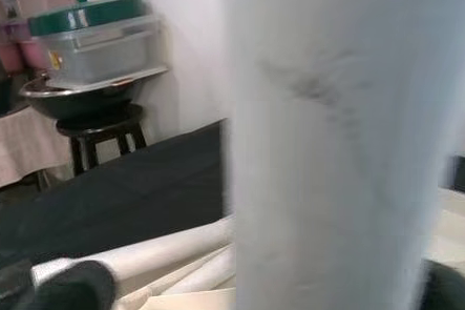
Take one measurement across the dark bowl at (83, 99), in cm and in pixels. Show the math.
Real span ≈ 24.3 cm
Edge pixels: (22, 96), (128, 102)
Span in the image = √((128 − 22)² + (102 − 96)²) = 106 px
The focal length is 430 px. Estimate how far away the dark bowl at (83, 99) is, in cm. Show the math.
Distance from the camera = focal length × real span ÷ span in the image = 430 × 24.3 ÷ 106 = 98.6 cm
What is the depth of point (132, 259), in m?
0.42
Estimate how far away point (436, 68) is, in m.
0.05
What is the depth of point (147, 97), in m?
1.16
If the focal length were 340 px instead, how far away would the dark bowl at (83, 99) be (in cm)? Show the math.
Distance from the camera = focal length × real span ÷ span in the image = 340 × 24.3 ÷ 106 = 77.9 cm
